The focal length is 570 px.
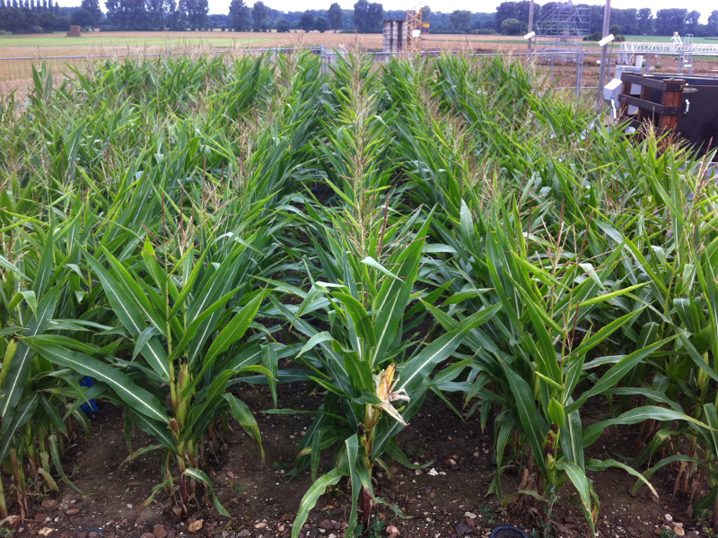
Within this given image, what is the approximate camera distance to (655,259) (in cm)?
181

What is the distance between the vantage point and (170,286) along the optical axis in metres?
1.42

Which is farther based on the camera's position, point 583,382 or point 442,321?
point 583,382

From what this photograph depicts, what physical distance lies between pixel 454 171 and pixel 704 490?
60.7 inches

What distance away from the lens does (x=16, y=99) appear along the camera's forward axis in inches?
188

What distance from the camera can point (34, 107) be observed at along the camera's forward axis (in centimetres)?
396

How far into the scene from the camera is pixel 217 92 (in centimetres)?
509

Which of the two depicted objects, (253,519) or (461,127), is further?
(461,127)

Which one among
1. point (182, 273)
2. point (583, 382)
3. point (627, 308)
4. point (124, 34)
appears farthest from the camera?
point (124, 34)

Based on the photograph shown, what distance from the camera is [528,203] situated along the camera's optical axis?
2.49m

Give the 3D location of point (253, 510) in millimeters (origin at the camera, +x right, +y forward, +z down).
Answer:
(-306, 1643, 702)

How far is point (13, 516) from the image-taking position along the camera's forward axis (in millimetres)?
1538

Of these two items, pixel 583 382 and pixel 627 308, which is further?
pixel 583 382

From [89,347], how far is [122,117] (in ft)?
7.93

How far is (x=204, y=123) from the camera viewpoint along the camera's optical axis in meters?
3.27

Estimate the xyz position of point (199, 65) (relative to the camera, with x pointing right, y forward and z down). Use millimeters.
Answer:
(-1647, 5855, -2111)

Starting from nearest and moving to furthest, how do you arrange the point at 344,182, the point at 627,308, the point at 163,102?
the point at 627,308 → the point at 344,182 → the point at 163,102

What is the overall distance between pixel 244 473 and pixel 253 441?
6.1 inches

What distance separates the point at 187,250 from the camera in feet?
4.89

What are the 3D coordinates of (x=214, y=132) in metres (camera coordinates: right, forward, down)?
(-0.80, 3.12, -0.75)

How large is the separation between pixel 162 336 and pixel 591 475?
1.36 metres

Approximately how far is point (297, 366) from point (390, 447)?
2.57ft

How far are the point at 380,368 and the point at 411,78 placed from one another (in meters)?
4.59
